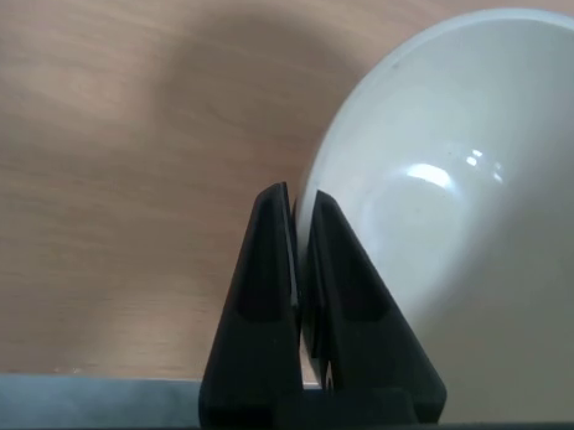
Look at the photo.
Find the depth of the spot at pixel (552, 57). 125 millimeters
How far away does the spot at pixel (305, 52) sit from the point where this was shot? 174 millimeters
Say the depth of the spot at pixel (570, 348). 145 millimeters
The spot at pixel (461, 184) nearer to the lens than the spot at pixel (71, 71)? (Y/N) N
